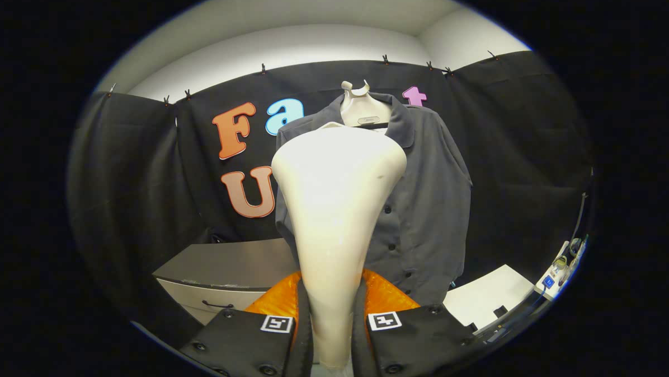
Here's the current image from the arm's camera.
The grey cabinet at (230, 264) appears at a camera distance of four hundred sixty-eight millimetres.
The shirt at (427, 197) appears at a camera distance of three hundred seventy-nine millimetres.
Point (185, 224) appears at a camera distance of eight hundred thirty-six millimetres.
